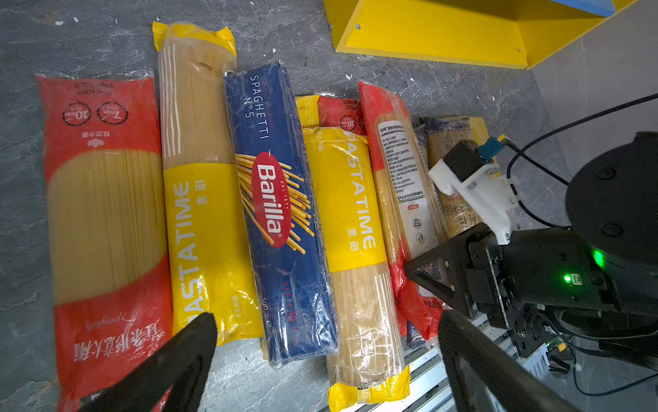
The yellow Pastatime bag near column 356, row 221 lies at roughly 243 mm from the camera.
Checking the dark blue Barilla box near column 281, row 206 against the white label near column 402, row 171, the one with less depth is the dark blue Barilla box.
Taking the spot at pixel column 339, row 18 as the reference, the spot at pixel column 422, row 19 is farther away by 98 mm.
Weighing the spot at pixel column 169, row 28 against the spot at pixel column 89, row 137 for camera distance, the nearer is the spot at pixel column 89, row 137.
